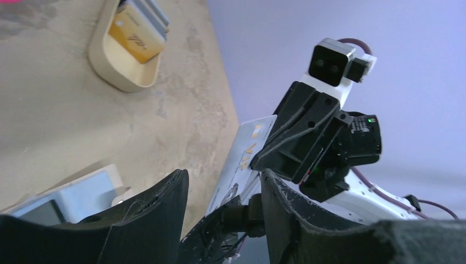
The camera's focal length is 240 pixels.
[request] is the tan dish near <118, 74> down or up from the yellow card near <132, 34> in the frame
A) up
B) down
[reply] B) down
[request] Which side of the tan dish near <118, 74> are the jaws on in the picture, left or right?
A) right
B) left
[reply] A) right
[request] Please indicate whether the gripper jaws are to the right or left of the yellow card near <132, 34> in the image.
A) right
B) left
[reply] A) right
